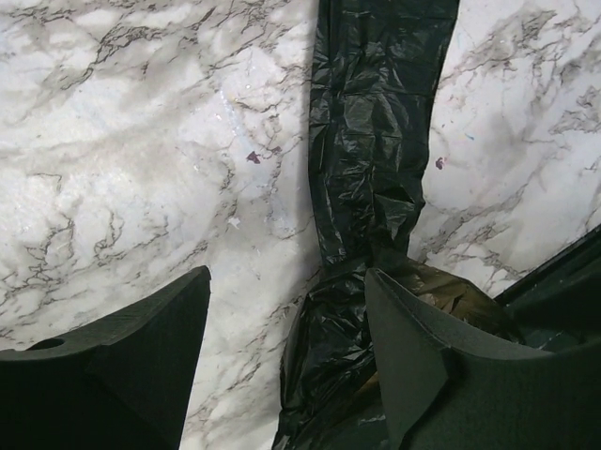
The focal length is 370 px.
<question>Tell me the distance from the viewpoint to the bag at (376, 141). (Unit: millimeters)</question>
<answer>274 mm</answer>
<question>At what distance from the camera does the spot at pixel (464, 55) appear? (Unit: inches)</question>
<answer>11.5 in</answer>
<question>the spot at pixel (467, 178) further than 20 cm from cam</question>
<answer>yes</answer>
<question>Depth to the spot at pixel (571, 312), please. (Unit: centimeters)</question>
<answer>20.9 cm</answer>
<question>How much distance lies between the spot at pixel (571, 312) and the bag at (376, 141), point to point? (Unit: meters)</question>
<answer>0.165 m</answer>
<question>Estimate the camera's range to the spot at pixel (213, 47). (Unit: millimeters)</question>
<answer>236 mm</answer>
